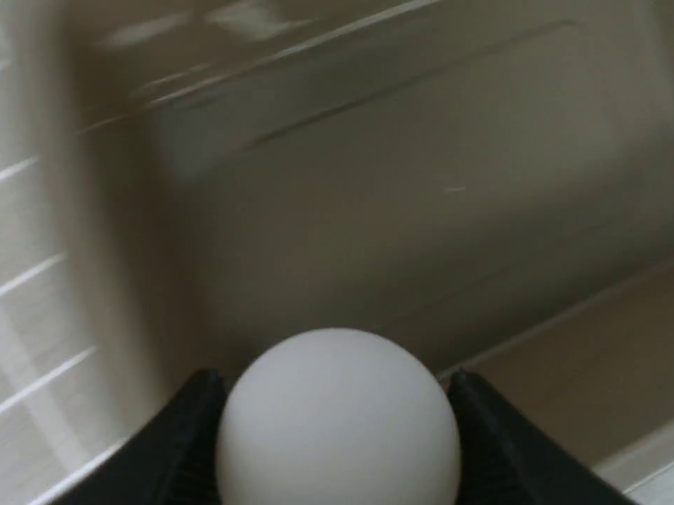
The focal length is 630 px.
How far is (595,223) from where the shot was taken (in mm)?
317

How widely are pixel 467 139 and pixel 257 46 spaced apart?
106 millimetres

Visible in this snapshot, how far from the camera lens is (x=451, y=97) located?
299mm

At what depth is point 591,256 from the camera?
1.037 feet

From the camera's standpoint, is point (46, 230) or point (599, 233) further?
point (599, 233)

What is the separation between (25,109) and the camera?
0.844 feet

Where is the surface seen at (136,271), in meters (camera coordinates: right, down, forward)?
(-0.084, 0.008, 0.264)

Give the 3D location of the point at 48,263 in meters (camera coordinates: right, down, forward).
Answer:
(-0.118, 0.004, 0.258)

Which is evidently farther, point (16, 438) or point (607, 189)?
point (607, 189)

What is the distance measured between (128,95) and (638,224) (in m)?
0.25

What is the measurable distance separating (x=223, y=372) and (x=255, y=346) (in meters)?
0.02

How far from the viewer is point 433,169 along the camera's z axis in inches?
11.70

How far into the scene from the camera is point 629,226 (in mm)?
321

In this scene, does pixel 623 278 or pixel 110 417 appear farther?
pixel 623 278

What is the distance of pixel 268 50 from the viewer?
27.5cm

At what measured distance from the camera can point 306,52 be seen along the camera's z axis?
276mm

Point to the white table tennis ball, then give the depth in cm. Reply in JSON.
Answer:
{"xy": [336, 421], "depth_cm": 9.2}

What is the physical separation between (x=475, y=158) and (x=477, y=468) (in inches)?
8.85
